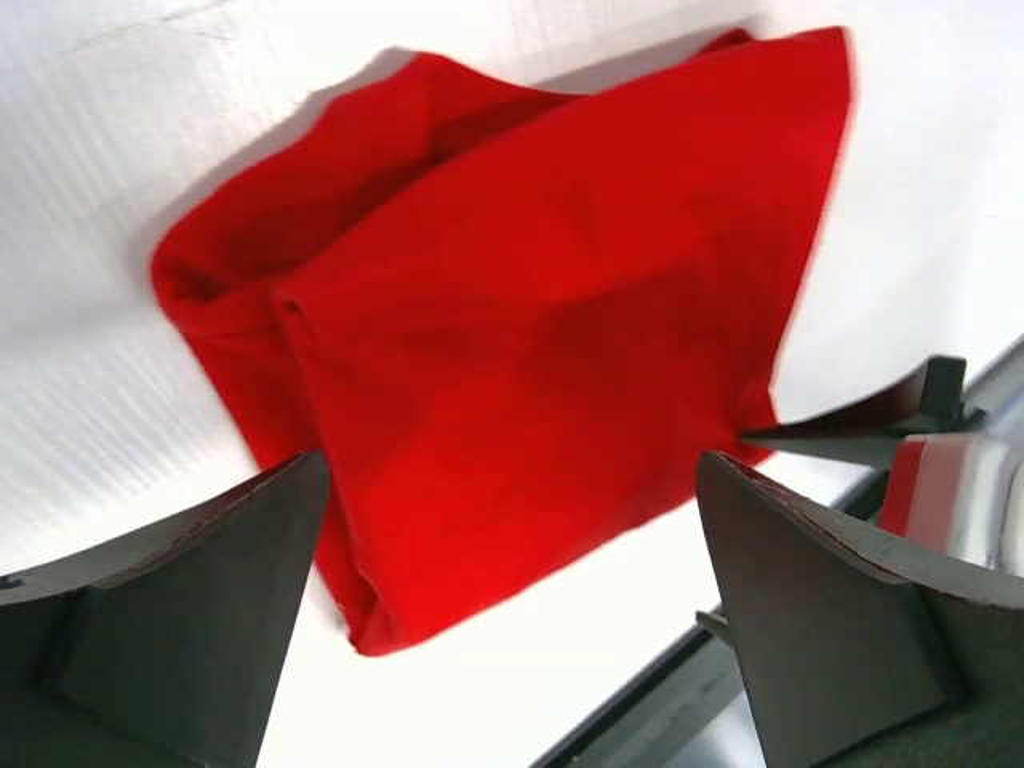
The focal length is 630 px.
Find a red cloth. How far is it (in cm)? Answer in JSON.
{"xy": [477, 220], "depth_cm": 16.8}
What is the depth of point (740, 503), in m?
0.121
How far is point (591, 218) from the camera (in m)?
0.187
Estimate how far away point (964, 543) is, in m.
0.136
